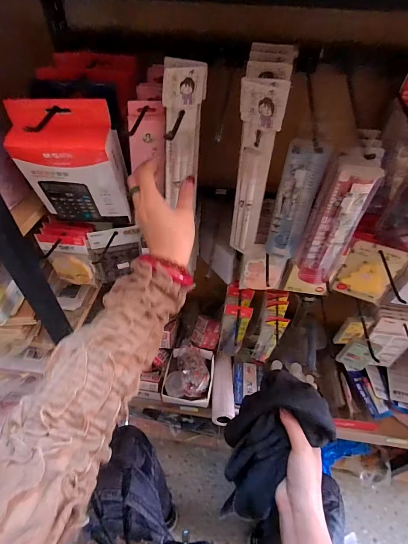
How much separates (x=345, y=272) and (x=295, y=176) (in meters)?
0.259

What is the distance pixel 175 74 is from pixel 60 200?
0.241m

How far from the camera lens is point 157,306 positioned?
1.051 feet

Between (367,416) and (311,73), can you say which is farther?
(367,416)

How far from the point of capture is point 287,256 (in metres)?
0.489

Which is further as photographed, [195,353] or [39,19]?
[195,353]

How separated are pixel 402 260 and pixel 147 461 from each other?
641mm

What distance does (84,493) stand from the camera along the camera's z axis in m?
0.247

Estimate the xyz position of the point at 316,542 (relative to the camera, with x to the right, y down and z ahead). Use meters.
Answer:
(0.120, 0.290, 0.317)

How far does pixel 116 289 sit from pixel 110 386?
0.101 meters

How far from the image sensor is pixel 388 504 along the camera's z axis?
969 millimetres

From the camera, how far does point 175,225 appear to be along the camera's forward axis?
333 mm

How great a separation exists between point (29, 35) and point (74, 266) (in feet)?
1.169

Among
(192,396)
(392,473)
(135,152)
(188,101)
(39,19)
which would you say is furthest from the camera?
(392,473)

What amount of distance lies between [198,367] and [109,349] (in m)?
0.499

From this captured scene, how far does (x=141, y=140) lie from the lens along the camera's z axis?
38.2 cm

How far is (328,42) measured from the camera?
41.6cm

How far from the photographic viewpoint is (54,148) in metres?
0.364

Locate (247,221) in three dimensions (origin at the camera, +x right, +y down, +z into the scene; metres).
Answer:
(0.060, -0.071, 0.412)

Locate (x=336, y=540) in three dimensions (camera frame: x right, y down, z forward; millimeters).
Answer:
(238, 482, 531)

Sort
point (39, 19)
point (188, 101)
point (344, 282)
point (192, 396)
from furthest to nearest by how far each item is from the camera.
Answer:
point (192, 396) > point (344, 282) > point (39, 19) > point (188, 101)

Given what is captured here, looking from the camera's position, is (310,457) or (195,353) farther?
(195,353)

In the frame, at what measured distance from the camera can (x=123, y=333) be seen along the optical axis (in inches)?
11.91
